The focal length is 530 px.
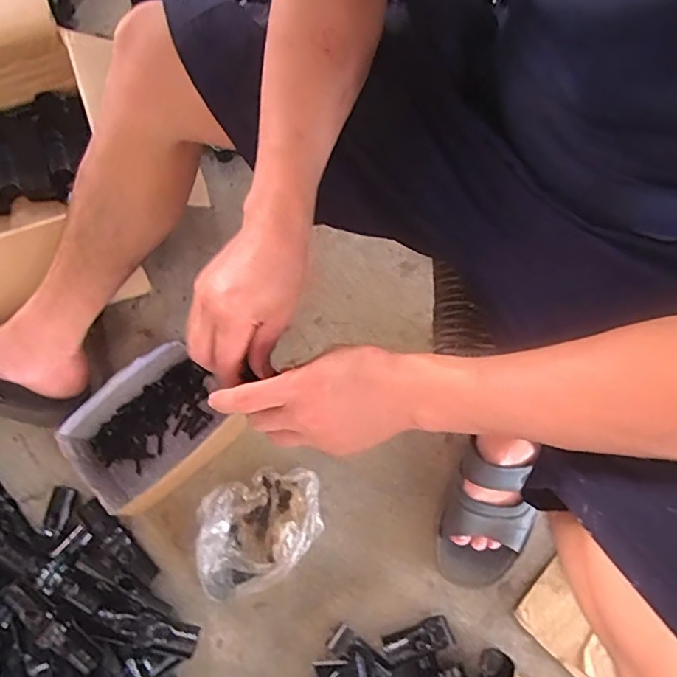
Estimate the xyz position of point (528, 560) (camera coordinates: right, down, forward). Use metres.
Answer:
(0.237, 0.277, 0.664)

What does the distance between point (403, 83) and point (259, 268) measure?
0.242 metres

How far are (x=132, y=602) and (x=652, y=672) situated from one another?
57.2 centimetres

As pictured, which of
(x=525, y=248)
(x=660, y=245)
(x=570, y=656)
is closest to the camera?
(x=660, y=245)

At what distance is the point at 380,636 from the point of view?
25.63 inches

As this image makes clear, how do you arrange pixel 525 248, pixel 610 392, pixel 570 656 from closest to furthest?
pixel 610 392 < pixel 525 248 < pixel 570 656

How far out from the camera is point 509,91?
41.5 cm

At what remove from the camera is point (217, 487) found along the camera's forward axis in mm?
694

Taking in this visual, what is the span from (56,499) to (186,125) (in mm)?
512

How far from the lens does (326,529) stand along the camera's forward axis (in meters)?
0.688

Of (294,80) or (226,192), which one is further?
(226,192)

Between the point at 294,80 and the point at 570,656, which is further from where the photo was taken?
the point at 570,656

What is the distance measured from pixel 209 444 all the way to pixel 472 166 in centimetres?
42.9

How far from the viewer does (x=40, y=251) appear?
2.296ft

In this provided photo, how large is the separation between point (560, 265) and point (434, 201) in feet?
0.422

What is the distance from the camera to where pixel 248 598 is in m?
0.671

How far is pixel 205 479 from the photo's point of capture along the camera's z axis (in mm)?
714

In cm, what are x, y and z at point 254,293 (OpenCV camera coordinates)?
(-6.5, -3.5, 41.5)

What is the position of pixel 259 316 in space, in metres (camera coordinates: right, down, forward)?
(-0.062, -0.017, 0.423)

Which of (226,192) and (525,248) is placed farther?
(226,192)

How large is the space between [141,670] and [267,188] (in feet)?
1.926

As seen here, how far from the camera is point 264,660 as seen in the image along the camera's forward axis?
0.655 meters

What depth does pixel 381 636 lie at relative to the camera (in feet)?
2.136
